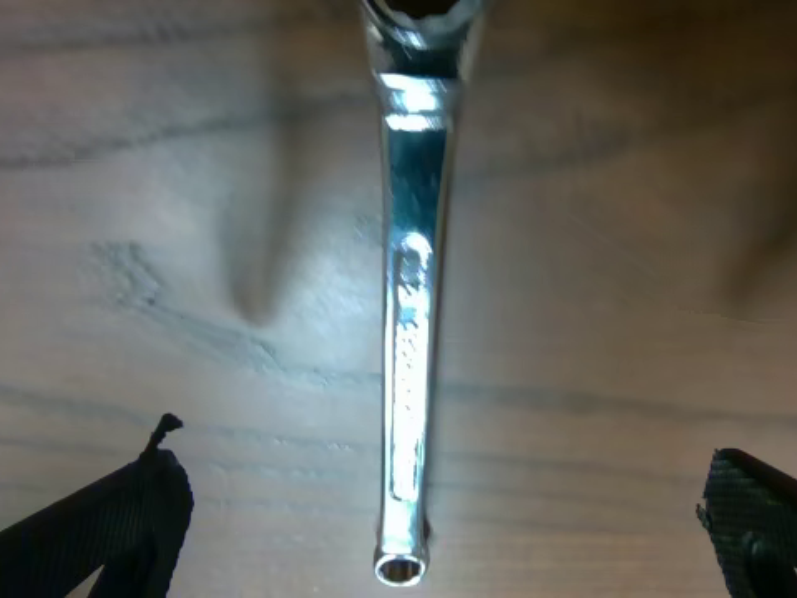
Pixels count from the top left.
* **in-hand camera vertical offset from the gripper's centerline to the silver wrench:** Up by 71mm.
